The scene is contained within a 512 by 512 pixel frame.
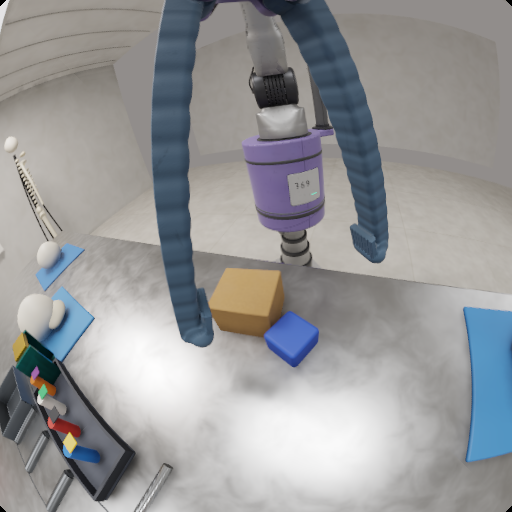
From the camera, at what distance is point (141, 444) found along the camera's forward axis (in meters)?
0.209

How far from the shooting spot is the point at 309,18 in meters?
0.072

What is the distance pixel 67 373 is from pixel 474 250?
269.2cm

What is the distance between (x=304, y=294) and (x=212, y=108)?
254.32 inches

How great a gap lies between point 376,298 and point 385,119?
531.1 centimetres

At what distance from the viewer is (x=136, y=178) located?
13.699 ft

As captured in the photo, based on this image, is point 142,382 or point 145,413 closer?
point 145,413

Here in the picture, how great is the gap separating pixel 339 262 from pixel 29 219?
179.49 inches

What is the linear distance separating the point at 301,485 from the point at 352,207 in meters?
2.403

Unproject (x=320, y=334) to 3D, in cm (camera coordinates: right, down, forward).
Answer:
(10.4, 12.6, 32.2)

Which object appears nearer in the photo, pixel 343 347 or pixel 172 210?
pixel 172 210

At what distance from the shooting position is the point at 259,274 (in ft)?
1.156

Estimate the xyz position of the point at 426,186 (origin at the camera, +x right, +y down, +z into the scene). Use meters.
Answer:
(2.450, -0.999, 2.309)

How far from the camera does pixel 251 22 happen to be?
1.031 feet

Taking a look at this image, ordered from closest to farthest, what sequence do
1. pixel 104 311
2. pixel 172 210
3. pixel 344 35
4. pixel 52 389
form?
pixel 172 210 → pixel 52 389 → pixel 104 311 → pixel 344 35

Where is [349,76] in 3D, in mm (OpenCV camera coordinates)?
(64, -124, 102)

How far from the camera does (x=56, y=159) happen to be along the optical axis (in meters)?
2.392

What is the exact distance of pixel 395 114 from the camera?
3.404 metres

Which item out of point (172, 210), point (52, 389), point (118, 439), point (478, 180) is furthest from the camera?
point (478, 180)

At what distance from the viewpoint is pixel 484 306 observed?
24.6 centimetres

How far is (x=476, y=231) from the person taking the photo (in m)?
1.448

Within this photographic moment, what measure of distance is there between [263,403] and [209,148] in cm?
692.9

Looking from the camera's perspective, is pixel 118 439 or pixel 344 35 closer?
pixel 118 439
